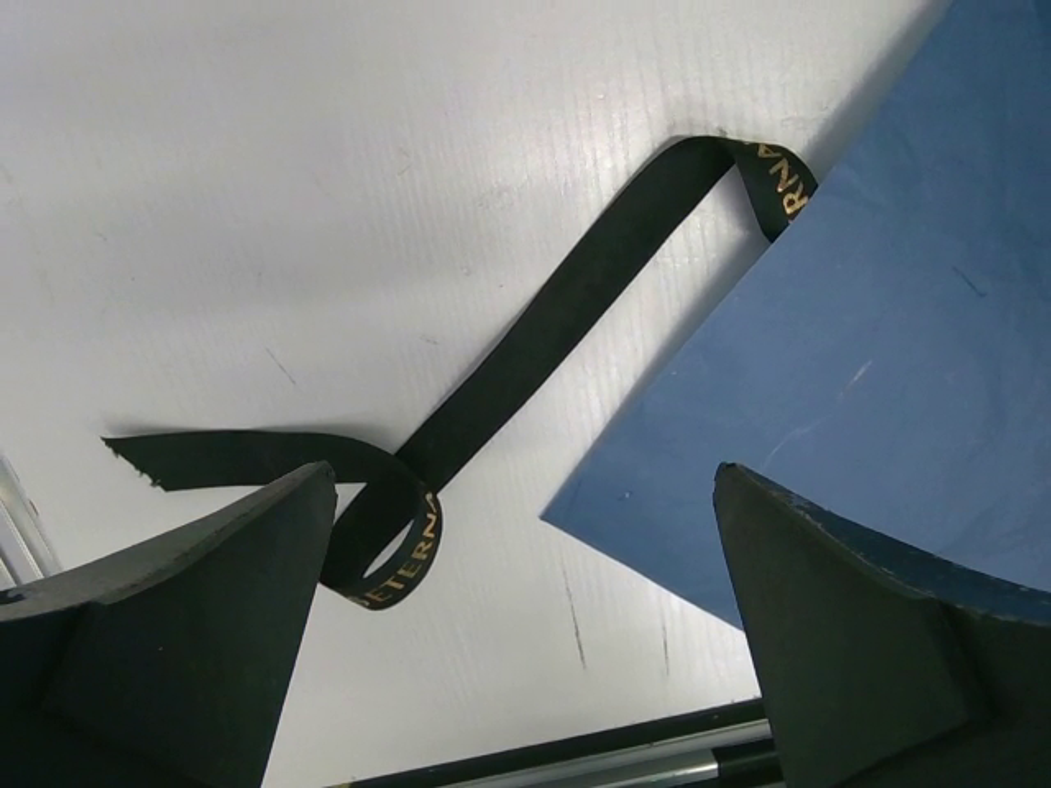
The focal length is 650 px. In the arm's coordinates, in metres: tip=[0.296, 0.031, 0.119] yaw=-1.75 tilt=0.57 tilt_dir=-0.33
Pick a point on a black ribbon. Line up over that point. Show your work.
Black ribbon: pixel (665, 189)
Going straight down, the gripper lands at: (500, 363)
Error right in the picture ≈ 0.059 m
Error up in the picture ≈ 0.063 m
Picture right, in the arm's axes = (cos(yaw), sin(yaw)) = (cos(-1.75), sin(-1.75)) = (-0.178, -0.984)
Picture up, in the arm's axes = (-sin(yaw), cos(yaw)) = (0.984, -0.178)
Move = error right × picture right + error up × picture up = 0.059 × (-0.178, -0.984) + 0.063 × (0.984, -0.178) = (0.051, -0.069) m
Target = tip + move = (0.296, 0.031) + (0.051, -0.069) = (0.347, -0.038) m
Length of the move = √(0.051² + (-0.069)²) = 0.086 m
Lined up to begin with (within 0.02 m)? 0.086 ≥ 0.02, so no
